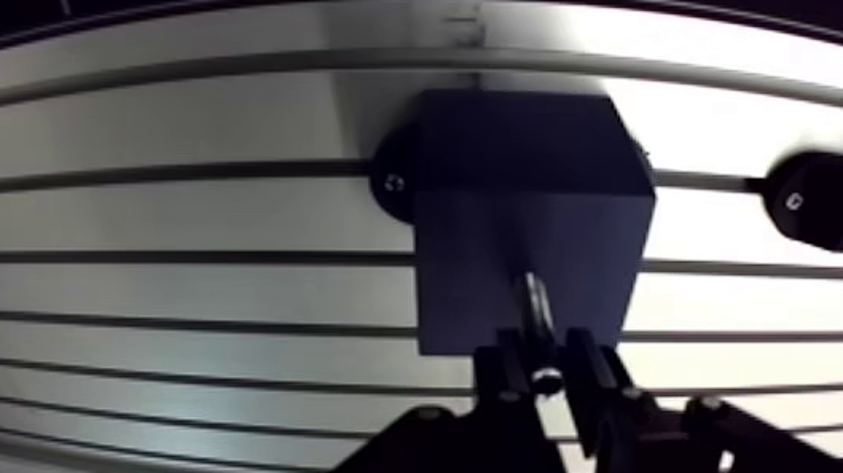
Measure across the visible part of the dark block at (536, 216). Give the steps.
True size ≈ 7.6 cm
Endpoints: (408, 225), (653, 208)
Size in pixels = sqrt((653 - 408)^2 + (225 - 208)^2) = 246 px
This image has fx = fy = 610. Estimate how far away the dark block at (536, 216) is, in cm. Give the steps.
Distance = focal length * true size / size in pixels = 610 * 7.6 / 246 = 18.8 cm
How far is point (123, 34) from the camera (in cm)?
20.9
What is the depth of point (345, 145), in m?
0.245
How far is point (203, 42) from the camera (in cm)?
21.3
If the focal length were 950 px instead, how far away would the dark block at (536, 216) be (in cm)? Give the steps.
Distance = focal length * true size / size in pixels = 950 * 7.6 / 246 = 29.3 cm
